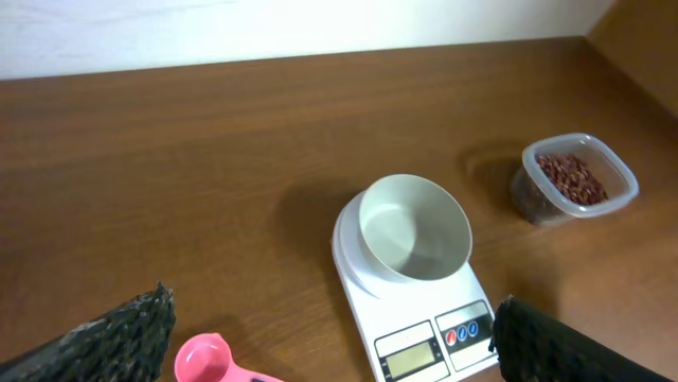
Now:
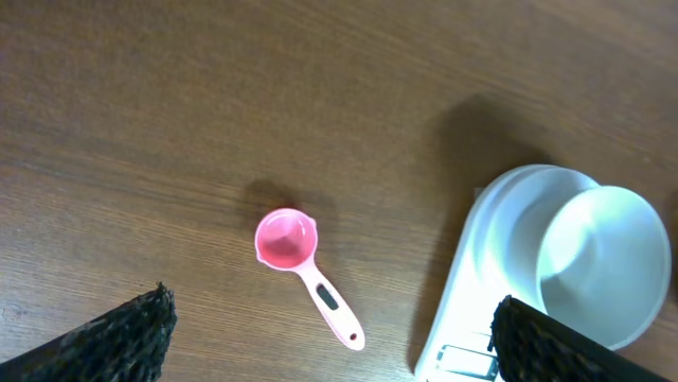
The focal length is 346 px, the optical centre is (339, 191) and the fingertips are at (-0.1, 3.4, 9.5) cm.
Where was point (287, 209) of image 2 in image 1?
[192, 339]
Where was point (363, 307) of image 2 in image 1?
[306, 378]
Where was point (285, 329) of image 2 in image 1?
out of view
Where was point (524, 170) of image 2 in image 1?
[346, 206]
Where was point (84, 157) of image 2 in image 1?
out of view
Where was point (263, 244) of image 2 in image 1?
out of view
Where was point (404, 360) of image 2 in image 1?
out of view
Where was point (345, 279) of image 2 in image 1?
[276, 366]
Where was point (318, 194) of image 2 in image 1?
[216, 318]
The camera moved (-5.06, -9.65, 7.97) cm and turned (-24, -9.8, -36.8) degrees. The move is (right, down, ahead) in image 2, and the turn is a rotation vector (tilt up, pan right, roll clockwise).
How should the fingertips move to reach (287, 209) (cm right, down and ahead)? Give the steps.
Same point in image 1: (192, 339)
Lens distortion: small
With the camera's turn undone = (192, 339) rotated by (24, 9.8, 36.8) degrees = (249, 104)
Disparity in y = 104 - 209 = -105 px
Pixels from centre = 104 - 191 = -87 px
Depth = (focal length × move down - pixels from centre × move ahead) / disparity = (346 × (-9.65) - (-87) × 7.97) / (-105) = (-3338.9 - (-693.39)) / (-105) = -2645.51 / (-105) = 25.2 cm
Right of the camera = (x - centre x) × depth / focal length = (287 - 339) × 25.2 / 346 = -3.8 cm
Down from the camera = (y - centre y) × depth / focal length = (209 - 191) × 25.2 / 346 = 1.3 cm
From the fingertips = (right, down, depth) - fingertips = (-3.8, 1.3, 25.2) - (-0.1, 3.4, 9.5) = (-3.7, -2.1, 15.7) cm
If I closed now, would that point be between the fingertips? no
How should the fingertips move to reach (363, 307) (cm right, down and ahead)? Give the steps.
Same point in image 1: (306, 378)
Lens distortion: small
With the camera's turn undone = (306, 378) rotated by (24, 9.8, 36.8) degrees = (312, 193)
Disparity in y = 193 - 307 = -114 px
Pixels from centre = 193 - 191 = 2 px
Depth = (focal length × move down - pixels from centre × move ahead) / disparity = (346 × (-9.65) - 2 × 7.97) / (-114) = (-3338.9 - 15.94) / (-114) = -3354.84 / (-114) = 29.4 cm
Right of the camera = (x - centre x) × depth / focal length = (363 - 339) × 29.4 / 346 = 2.0 cm
Down from the camera = (y - centre y) × depth / focal length = (307 - 191) × 29.4 / 346 = 9.9 cm
From the fingertips = (right, down, depth) - fingertips = (2.0, 9.9, 29.4) - (-0.1, 3.4, 9.5) = (2.1, 6.5, 19.9) cm
If I closed now, would that point be between the fingertips? no
